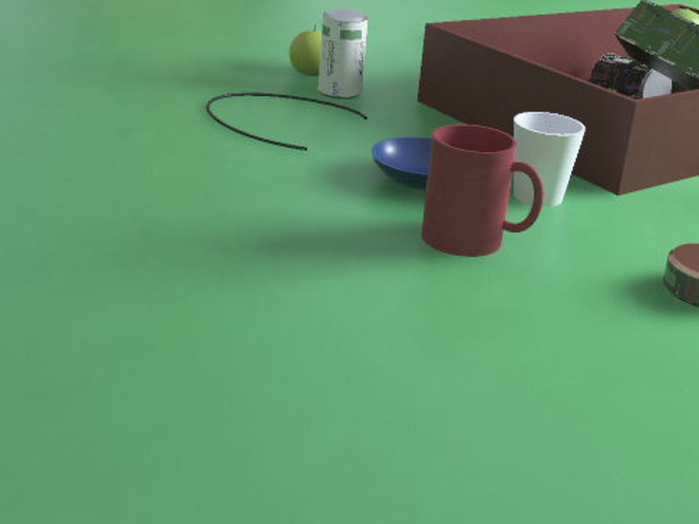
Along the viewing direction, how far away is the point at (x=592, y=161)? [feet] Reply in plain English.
The camera is separated from the point at (x=592, y=161) by 3.9 feet.

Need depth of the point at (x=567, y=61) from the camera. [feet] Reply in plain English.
Along the camera's viewing axis, the point at (x=567, y=61) is 5.3 feet out.

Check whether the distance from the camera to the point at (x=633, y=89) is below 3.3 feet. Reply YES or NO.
NO

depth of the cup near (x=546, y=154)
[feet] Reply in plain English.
From where the picture was taken, the cup near (x=546, y=154) is about 3.6 feet away.

